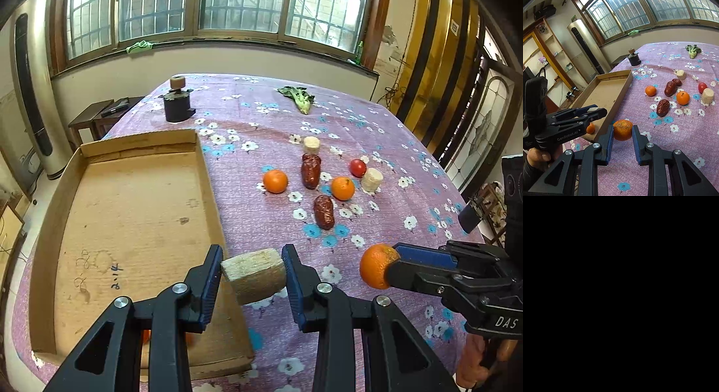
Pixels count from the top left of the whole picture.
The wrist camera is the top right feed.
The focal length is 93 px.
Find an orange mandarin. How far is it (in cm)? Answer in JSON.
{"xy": [623, 132], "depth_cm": 12.1}
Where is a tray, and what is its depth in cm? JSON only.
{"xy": [604, 93], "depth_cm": 38.3}
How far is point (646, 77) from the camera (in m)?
0.35
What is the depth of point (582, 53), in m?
1.82
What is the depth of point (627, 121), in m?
0.13
